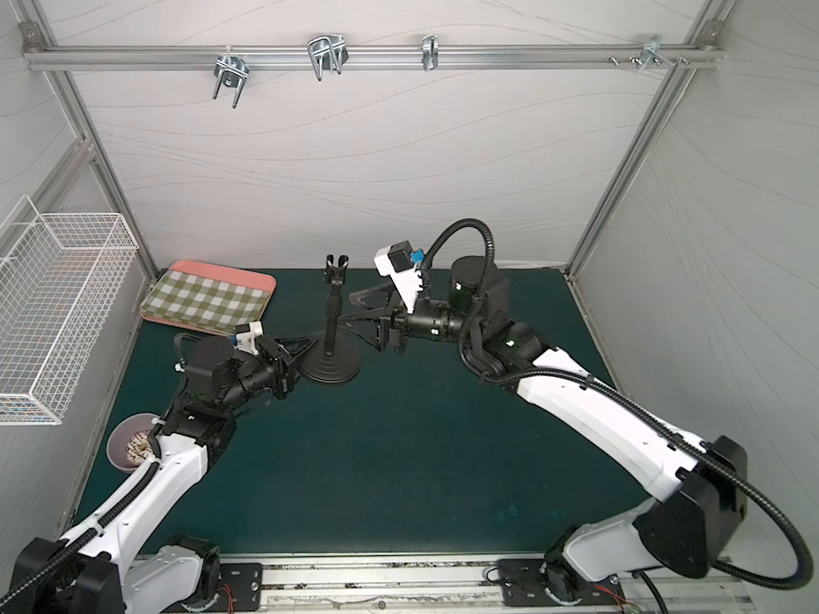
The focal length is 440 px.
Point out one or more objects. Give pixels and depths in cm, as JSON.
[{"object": "black round stand base", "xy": [324, 370], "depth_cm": 72.4}, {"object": "aluminium base rail", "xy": [287, 590], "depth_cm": 76.8}, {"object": "white wire basket", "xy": [18, 336], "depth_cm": 70.4}]
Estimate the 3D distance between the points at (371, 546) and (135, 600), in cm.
42.8
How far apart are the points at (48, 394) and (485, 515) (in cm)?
75.1
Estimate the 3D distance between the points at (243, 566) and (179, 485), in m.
0.326
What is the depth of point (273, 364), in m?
0.686
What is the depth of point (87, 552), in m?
0.423
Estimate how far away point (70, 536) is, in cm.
43.3
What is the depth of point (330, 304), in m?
0.660
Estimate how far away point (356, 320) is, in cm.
62.4
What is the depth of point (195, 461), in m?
0.558
